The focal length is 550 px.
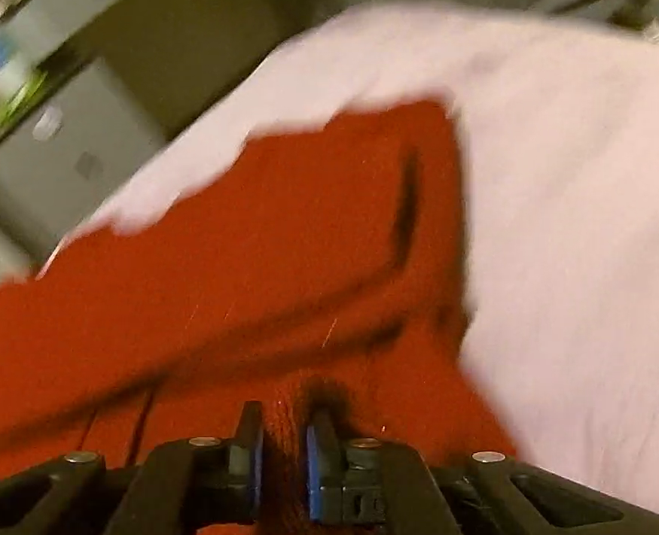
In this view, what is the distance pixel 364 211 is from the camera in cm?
35.9

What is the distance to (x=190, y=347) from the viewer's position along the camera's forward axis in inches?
14.20

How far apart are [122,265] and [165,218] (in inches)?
2.28

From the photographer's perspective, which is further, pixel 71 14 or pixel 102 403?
pixel 71 14

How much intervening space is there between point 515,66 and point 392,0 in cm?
122.3

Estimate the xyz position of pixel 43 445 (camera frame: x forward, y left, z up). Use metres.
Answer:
(0.357, 0.207, -0.130)

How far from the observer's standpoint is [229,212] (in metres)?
0.44

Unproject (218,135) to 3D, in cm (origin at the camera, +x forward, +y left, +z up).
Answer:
(58.3, 11.7, 14.2)

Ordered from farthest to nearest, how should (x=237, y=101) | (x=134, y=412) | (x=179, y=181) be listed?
(x=237, y=101) → (x=179, y=181) → (x=134, y=412)

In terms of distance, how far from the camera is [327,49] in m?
0.62

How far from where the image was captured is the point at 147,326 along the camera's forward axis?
39.8 cm

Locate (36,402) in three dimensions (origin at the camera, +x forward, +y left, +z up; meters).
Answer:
(0.392, 0.230, -0.107)

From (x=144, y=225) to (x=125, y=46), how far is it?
1.46 meters

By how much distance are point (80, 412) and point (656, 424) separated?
35.9cm

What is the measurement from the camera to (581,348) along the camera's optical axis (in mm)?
252

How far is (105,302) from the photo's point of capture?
0.45 meters

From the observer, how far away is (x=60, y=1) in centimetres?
121.4

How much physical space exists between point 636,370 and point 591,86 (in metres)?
0.25

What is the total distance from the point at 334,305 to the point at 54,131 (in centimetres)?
128.4

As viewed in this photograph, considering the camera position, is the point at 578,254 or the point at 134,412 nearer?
the point at 578,254

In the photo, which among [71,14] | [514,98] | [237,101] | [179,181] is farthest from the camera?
[71,14]

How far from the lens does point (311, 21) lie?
191.1 centimetres

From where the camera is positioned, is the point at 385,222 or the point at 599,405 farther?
the point at 385,222
